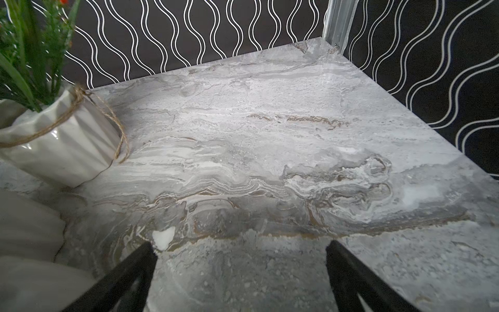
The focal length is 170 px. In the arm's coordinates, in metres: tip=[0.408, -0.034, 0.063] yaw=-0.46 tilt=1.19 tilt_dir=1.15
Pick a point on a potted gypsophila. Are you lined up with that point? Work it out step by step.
Potted gypsophila: pixel (61, 141)
Where the gripper would land, going straight down: (250, 272)
Offset right in the picture ≈ -0.179 m
Offset up in the picture ≈ 0.095 m
Picture right, in the arm's axes = (cos(yaw), sin(yaw)) = (cos(-0.46), sin(-0.46)) = (0.896, -0.444)
Picture up, in the arm's axes = (-sin(yaw), cos(yaw)) = (0.444, 0.896)
Move = offset right × picture right + offset up × picture up = -0.179 × (0.896, -0.444) + 0.095 × (0.444, 0.896) = (-0.118, 0.165) m
Goal = tip + move = (0.408, -0.034) + (-0.118, 0.165) = (0.290, 0.131) m
Distance to move = √((-0.118)² + 0.165²) = 0.203 m
Lined up (within 0.02 m)? 0.203 ≥ 0.02, so no
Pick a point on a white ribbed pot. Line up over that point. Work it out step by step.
White ribbed pot: pixel (65, 157)
Where the gripper would land, going straight down: (250, 272)
Offset right in the picture ≈ -0.185 m
Offset up in the picture ≈ 0.089 m
Picture right, in the arm's axes = (cos(yaw), sin(yaw)) = (cos(-0.46), sin(-0.46)) = (0.896, -0.444)
Picture up, in the arm's axes = (-sin(yaw), cos(yaw)) = (0.444, 0.896)
Move = offset right × picture right + offset up × picture up = -0.185 × (0.896, -0.444) + 0.089 × (0.444, 0.896) = (-0.126, 0.162) m
Goal = tip + move = (0.408, -0.034) + (-0.126, 0.162) = (0.282, 0.128) m
Distance to move = √((-0.126)² + 0.162²) = 0.205 m
Lined up to begin with (within 0.02 m)? 0.205 ≥ 0.02, so no
